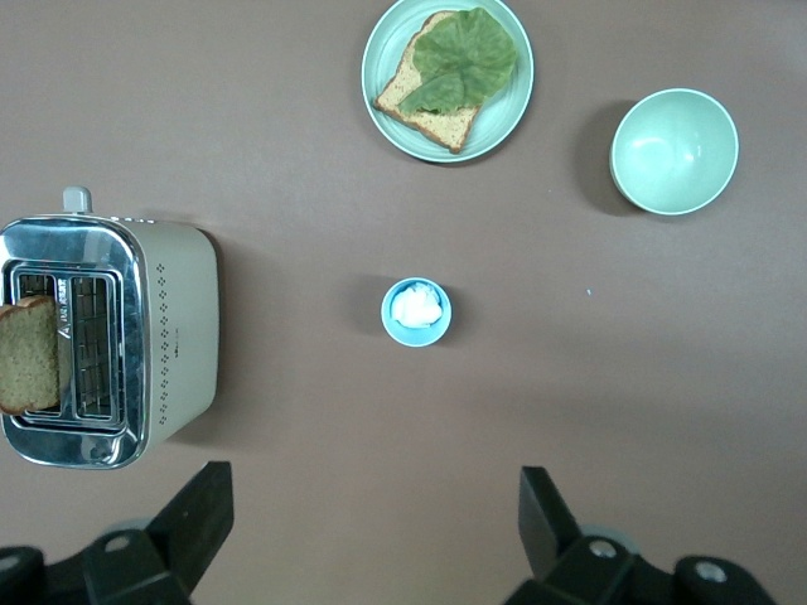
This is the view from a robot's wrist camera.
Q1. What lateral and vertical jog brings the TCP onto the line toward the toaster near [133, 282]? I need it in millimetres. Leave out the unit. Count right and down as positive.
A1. (-248, -60)

